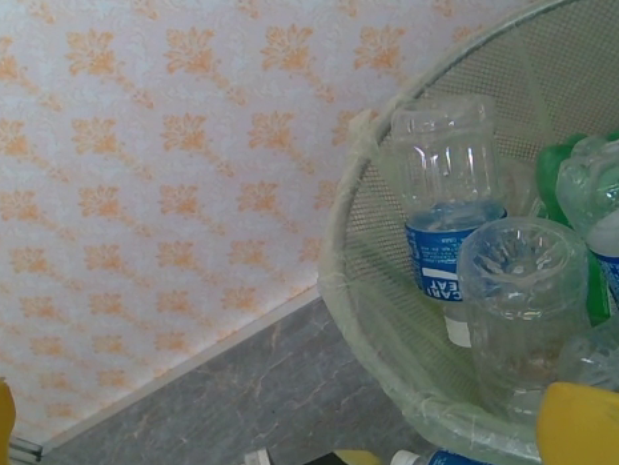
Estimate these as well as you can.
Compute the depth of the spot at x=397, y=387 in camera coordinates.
24.2 centimetres
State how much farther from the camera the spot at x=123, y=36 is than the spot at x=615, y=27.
16.5 centimetres
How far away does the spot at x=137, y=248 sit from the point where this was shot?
66.1 centimetres
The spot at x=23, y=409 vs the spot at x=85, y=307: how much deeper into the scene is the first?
16.0 centimetres
